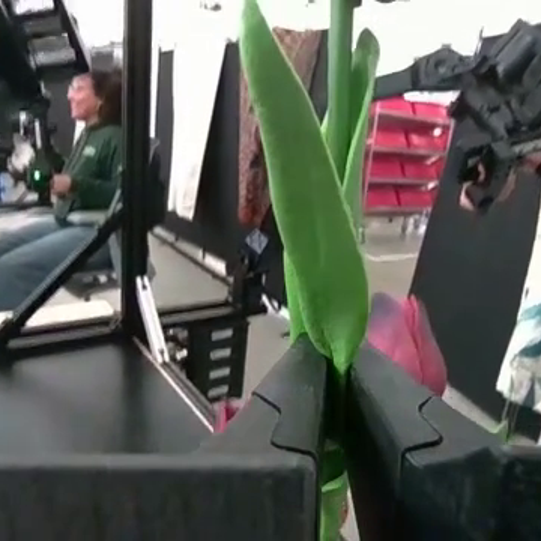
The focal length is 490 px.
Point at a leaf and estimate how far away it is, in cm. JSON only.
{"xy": [325, 269], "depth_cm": 9.3}
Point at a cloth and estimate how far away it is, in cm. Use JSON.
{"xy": [256, 196], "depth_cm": 332.3}
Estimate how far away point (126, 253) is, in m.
0.812
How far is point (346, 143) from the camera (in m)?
0.103
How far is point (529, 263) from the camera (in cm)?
202.2
